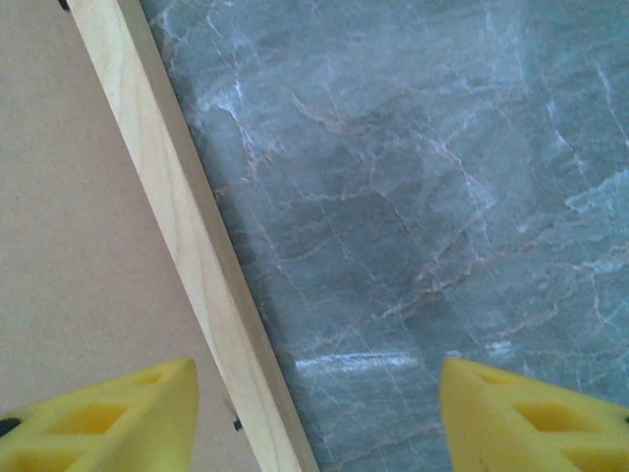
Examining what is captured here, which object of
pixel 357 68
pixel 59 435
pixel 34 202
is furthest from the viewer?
pixel 34 202

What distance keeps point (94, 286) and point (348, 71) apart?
12.3 cm

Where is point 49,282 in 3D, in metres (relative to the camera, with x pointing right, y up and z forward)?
(-0.107, -0.020, 0.151)

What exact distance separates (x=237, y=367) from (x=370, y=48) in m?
0.110

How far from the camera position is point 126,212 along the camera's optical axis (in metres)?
0.140

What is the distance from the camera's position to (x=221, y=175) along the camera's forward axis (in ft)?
0.432

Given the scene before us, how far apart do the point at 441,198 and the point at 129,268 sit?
0.380ft

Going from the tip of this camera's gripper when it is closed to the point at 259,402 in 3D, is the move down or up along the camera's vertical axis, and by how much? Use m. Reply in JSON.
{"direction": "down", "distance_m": 0.023}

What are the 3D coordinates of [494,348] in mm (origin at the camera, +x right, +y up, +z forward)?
(60, -40, 131)

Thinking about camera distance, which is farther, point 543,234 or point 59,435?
point 543,234

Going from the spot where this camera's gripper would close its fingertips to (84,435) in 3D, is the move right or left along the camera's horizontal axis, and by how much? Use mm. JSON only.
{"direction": "left", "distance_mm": 37}

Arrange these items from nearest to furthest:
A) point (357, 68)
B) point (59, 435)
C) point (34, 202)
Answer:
point (59, 435) < point (357, 68) < point (34, 202)

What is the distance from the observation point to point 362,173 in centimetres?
12.4

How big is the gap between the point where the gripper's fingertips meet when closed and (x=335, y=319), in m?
0.044

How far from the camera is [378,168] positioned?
12.3cm

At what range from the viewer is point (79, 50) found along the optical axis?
0.129m

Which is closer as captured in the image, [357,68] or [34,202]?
[357,68]

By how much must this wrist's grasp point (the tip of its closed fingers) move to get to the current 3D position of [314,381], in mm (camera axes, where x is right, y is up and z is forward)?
(-2, -20, 51)

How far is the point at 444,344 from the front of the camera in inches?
5.24

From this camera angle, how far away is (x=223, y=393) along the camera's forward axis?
0.493 feet

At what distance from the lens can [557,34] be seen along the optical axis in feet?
0.353

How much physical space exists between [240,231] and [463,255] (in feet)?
0.249

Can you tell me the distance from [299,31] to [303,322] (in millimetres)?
97

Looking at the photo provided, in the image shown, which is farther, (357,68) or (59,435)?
(357,68)

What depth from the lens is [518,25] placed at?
0.356 feet

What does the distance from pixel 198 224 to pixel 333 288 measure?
0.050 m

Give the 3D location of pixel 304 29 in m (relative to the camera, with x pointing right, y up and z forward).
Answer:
(-0.004, 0.063, 0.117)
